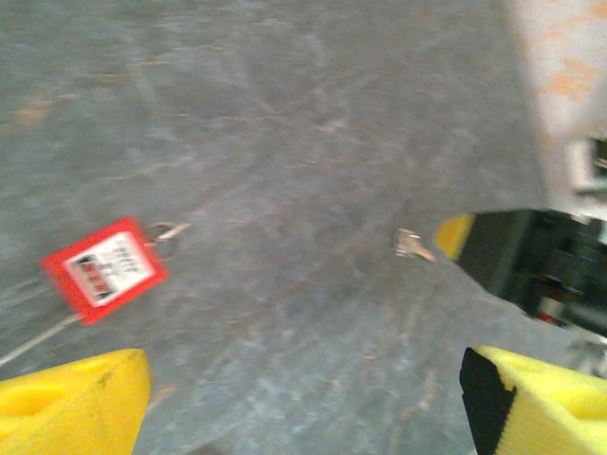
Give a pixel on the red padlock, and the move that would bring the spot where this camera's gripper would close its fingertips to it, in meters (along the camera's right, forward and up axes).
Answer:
(103, 268), offset (-0.098, 0.091, 0.015)

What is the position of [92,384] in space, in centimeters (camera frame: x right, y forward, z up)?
(-4.0, 7.2, -3.0)

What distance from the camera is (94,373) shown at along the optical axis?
0.08 meters

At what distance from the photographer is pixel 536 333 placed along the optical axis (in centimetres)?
45.2

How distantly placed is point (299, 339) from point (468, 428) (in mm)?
222

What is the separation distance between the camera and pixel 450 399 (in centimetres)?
35.2

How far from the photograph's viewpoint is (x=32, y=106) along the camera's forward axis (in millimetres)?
192

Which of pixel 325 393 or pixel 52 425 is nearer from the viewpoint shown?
pixel 52 425

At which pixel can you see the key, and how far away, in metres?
[413,245], 0.343 metres

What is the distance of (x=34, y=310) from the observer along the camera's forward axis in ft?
0.60

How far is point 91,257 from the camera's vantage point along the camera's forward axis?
0.18 metres

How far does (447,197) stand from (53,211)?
33.7 centimetres

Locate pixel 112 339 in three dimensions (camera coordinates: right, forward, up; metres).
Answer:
(-0.101, 0.201, -0.061)

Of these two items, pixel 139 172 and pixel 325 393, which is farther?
pixel 325 393

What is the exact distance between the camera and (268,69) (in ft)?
0.90

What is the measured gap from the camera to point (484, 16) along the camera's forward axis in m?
0.46

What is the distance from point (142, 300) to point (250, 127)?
0.443ft

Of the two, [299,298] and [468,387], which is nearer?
[468,387]

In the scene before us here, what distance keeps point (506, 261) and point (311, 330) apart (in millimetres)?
139
